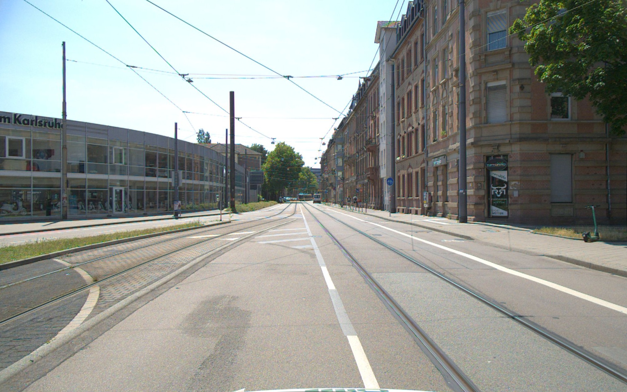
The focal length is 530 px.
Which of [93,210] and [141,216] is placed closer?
[93,210]

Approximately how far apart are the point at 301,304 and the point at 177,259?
6443 mm

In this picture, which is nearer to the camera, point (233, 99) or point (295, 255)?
point (295, 255)

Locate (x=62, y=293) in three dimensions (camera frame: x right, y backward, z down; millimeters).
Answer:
(-4180, -8598, 1558)

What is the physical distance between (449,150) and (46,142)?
101 feet

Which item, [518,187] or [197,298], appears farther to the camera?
[518,187]

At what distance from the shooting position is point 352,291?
28.9ft

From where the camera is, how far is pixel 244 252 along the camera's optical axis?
14529 millimetres

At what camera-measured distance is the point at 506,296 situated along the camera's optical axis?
8254mm

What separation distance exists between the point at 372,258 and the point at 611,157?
63.4 feet

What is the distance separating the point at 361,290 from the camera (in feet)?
28.6

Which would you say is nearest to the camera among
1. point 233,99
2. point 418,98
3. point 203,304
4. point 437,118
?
point 203,304

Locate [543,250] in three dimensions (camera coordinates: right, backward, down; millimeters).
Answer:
(6381, -14961, 1555)

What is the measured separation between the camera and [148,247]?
1660 centimetres

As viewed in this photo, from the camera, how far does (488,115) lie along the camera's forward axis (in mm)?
27705

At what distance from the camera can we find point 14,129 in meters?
36.9

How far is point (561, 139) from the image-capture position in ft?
86.3

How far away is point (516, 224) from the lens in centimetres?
2523

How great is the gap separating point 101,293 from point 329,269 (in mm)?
4650

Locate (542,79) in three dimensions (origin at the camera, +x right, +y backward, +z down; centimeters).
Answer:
(828, -1949, -398)

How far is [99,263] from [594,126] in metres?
24.2

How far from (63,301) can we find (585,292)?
826 cm

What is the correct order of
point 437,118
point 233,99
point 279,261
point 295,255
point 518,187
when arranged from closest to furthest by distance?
1. point 279,261
2. point 295,255
3. point 518,187
4. point 437,118
5. point 233,99
